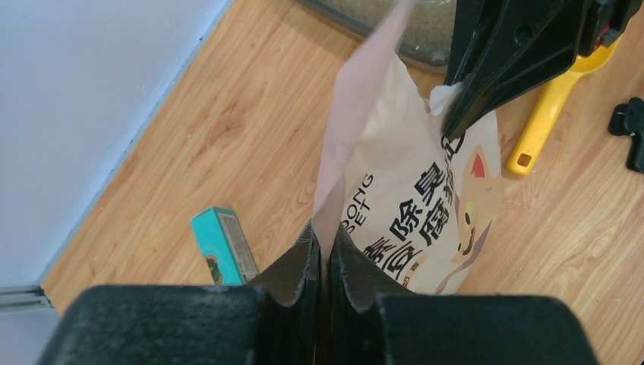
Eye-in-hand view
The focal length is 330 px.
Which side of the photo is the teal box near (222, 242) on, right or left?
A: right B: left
B
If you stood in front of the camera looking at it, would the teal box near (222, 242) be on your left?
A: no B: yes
A
